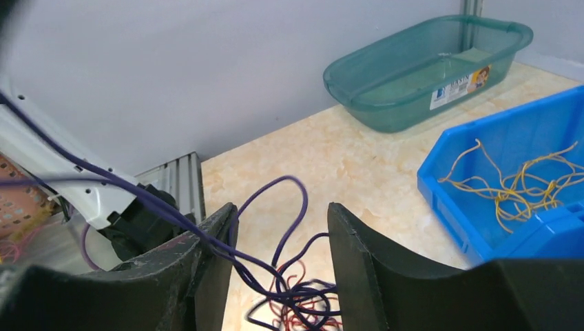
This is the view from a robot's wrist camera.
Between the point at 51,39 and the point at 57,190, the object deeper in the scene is the point at 51,39.
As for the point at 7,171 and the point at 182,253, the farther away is the point at 7,171.
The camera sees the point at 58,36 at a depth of 50.9 centimetres.
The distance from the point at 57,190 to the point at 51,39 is 34.1 centimetres.
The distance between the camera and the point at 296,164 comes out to 57.4 centimetres.
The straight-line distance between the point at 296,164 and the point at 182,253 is 49.3 centimetres.
